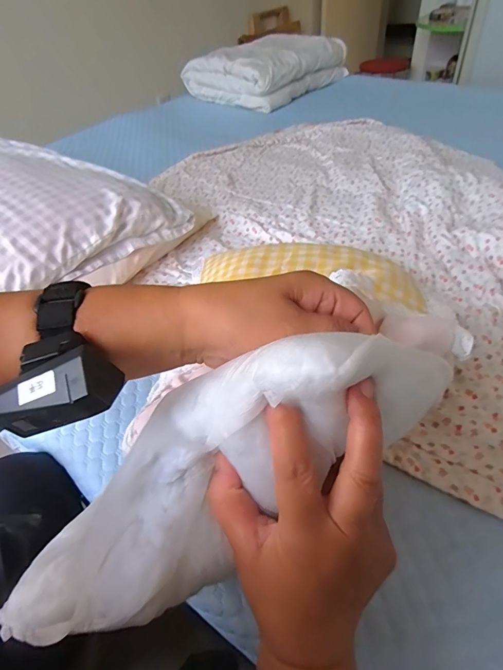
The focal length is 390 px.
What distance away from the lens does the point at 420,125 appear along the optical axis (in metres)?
1.492

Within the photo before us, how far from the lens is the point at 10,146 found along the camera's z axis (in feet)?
2.398

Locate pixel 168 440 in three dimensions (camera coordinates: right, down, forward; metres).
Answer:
(-0.049, 0.063, 0.231)

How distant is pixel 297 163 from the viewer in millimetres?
1036

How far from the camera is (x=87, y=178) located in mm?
679

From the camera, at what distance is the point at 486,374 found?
19.66 inches

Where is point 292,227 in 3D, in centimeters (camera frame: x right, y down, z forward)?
(8.3, -21.4, 77.9)

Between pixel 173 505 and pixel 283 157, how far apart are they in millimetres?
1036

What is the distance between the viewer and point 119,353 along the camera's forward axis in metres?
0.234

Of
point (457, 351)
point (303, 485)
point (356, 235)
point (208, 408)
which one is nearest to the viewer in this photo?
point (303, 485)

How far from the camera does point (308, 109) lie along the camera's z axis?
4.950 ft

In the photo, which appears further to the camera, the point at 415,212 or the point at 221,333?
the point at 415,212

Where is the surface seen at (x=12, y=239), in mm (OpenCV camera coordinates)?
(-344, -138, 561)

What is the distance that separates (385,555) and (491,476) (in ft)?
0.826

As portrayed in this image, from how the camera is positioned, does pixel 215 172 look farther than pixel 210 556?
Yes

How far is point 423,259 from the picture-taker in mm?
677

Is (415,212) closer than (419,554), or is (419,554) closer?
(419,554)

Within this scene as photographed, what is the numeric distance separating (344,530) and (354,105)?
174.3 cm

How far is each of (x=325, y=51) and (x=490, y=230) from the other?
4.348ft

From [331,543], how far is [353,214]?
2.360 feet

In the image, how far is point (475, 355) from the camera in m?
0.516

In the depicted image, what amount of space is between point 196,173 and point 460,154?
683mm

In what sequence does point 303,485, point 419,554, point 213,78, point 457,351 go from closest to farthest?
point 303,485 → point 457,351 → point 419,554 → point 213,78
